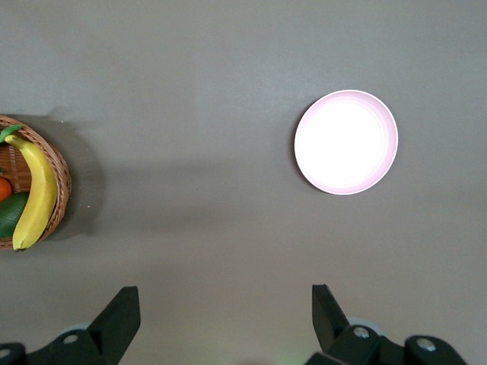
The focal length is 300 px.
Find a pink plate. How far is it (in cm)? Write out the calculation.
Pixel: (346, 143)
Endpoints: (346, 90), (346, 195)
Span in pixels = 195 - 90 = 105 px
True span ≈ 20.1 cm
Depth = focal length · true span / span in pixels = 300 · 20.1 / 105 = 57.4 cm
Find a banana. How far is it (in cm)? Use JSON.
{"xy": [38, 190], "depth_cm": 51.4}
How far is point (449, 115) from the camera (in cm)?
57.1
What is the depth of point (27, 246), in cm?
49.4
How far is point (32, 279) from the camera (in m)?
0.620
